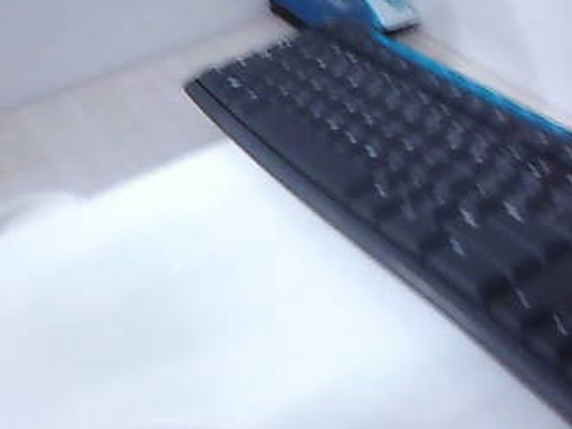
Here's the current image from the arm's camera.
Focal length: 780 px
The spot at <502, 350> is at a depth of 12.9 inches.
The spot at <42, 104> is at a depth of 27.1 inches.
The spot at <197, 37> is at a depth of 29.1 inches.
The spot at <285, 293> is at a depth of 15.7 inches.
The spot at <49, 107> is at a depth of 26.9 inches.
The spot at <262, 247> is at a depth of 16.8 inches.
